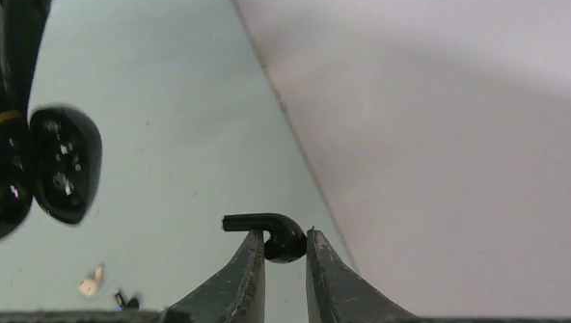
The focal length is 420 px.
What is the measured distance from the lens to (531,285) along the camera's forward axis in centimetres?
61.5

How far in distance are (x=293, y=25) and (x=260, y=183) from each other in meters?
0.251

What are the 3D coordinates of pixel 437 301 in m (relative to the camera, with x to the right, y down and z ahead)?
(0.269, 0.248, 0.715)

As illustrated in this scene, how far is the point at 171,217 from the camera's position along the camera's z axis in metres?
0.501

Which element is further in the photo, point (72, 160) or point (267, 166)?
point (267, 166)

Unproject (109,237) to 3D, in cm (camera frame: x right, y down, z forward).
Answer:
(-18.8, 8.2, 43.9)

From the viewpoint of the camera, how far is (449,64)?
0.561 meters

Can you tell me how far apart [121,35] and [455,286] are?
2.074 feet

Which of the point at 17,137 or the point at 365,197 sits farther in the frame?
the point at 365,197

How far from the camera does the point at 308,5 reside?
63.3 cm

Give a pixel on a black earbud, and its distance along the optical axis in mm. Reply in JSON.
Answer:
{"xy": [280, 234], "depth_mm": 139}

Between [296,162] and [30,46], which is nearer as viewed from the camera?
[30,46]

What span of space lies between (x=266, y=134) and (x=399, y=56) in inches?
9.03

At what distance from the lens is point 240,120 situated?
0.630 m

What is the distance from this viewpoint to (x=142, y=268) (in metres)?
0.457

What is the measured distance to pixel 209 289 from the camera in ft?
0.287

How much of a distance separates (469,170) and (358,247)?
0.253 m

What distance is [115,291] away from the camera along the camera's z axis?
0.429m
